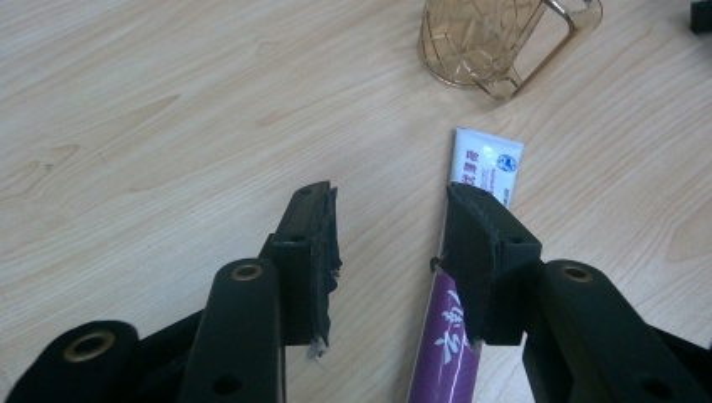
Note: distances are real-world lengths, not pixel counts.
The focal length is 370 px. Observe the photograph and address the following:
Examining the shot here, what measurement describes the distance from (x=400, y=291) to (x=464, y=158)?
3.62 inches

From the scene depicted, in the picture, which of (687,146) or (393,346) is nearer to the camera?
(393,346)

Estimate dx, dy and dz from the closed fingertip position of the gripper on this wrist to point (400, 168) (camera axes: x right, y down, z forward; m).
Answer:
(0.020, -0.029, 0.127)

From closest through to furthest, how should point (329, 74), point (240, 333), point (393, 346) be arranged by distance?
1. point (240, 333)
2. point (393, 346)
3. point (329, 74)

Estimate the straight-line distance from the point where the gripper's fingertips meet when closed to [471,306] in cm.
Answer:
3.7

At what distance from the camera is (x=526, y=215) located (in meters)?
0.231

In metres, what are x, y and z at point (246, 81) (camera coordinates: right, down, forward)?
(-0.080, -0.087, 0.264)

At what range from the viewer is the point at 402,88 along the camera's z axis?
0.871ft

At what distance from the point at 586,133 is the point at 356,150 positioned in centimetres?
16.3

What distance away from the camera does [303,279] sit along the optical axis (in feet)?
0.253

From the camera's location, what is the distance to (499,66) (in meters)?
0.251

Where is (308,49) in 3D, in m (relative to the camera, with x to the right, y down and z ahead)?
(-0.036, -0.116, 0.276)

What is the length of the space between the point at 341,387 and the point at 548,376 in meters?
0.150

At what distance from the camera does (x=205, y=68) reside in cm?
26.8

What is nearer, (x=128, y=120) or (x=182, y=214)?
(x=182, y=214)

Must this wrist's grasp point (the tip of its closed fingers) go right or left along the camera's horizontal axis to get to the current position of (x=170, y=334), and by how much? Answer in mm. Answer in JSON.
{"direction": "left", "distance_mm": 43}

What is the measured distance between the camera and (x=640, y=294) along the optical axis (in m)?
0.214

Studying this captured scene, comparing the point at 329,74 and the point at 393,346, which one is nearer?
the point at 393,346

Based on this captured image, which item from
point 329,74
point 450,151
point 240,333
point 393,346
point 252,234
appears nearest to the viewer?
point 240,333

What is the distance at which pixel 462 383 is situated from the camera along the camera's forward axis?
0.560ft

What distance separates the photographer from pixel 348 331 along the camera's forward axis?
0.664ft

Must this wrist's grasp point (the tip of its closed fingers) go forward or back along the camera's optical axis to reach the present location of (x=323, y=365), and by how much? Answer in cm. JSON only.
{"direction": "forward", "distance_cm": 8.2}

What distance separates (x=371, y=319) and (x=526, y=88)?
17.2cm

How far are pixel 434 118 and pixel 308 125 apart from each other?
0.088 metres

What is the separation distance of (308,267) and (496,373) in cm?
16.6

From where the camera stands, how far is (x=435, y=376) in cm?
17.1

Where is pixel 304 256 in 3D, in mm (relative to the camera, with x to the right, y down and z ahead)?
(-11, 11, 76)
